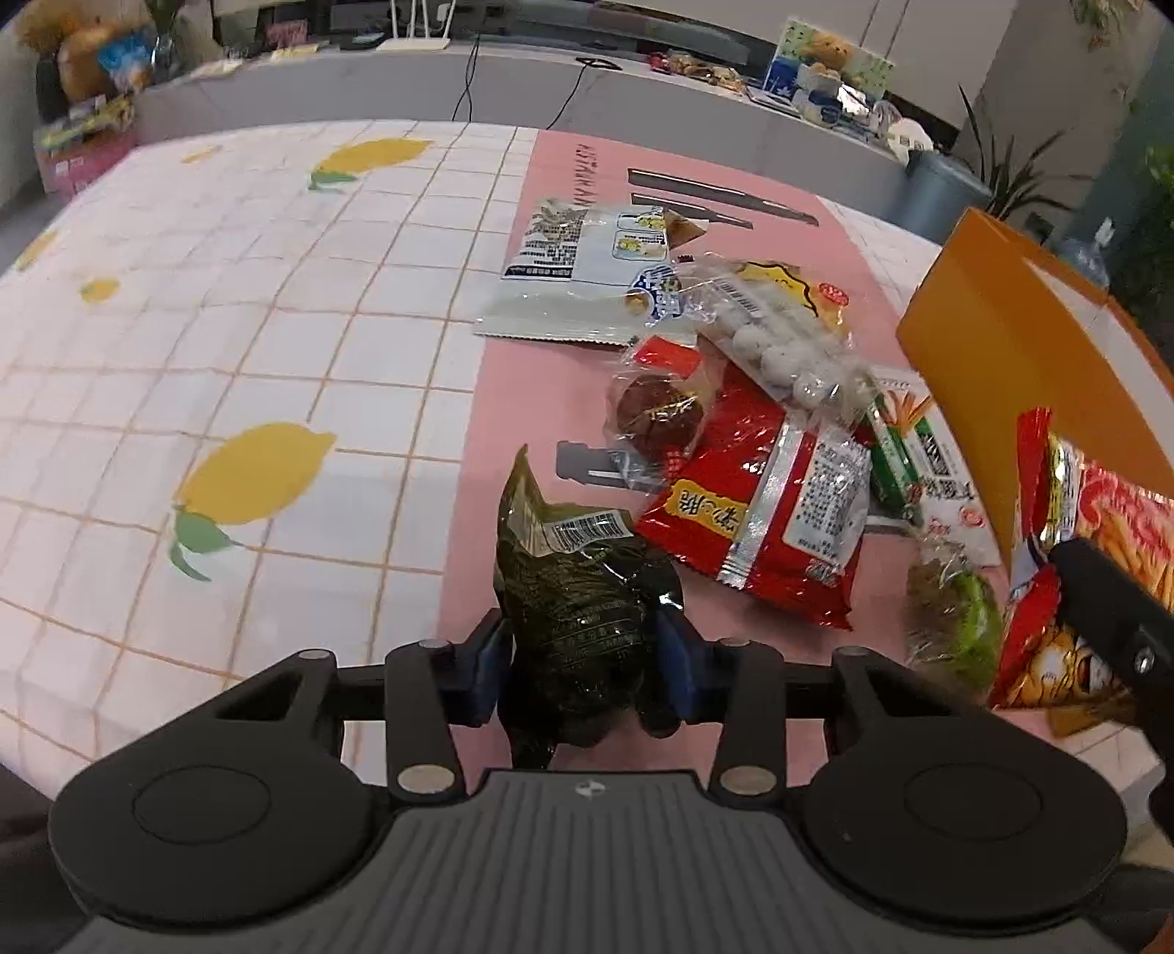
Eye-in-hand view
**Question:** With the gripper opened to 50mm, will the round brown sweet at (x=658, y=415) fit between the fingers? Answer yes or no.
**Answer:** yes

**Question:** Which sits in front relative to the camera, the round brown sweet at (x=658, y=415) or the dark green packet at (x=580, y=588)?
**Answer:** the dark green packet

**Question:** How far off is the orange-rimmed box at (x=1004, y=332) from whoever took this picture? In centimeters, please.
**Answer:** 22.5cm

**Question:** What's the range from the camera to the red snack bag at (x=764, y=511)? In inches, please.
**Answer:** 7.5in

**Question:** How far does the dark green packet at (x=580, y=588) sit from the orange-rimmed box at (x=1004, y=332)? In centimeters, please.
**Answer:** 27.0cm

